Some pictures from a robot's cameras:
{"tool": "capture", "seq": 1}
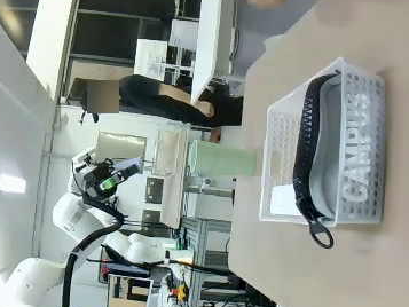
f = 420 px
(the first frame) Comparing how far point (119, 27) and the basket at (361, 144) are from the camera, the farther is point (119, 27).
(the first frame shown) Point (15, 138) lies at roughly 5.55 m from the camera.
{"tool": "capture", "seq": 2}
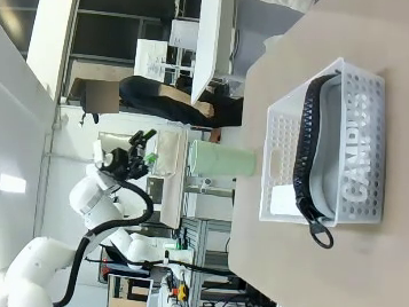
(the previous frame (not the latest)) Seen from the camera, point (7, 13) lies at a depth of 5.31 m.
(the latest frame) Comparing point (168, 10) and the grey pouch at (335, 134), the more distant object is point (168, 10).
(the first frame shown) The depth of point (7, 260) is 5.10 m.
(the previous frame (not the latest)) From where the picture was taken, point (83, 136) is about 6.33 m away.
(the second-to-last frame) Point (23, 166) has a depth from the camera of 5.87 m.
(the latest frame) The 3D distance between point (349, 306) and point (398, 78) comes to 0.39 m.
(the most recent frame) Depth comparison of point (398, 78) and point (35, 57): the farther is point (35, 57).
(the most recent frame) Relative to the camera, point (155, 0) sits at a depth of 5.92 m.
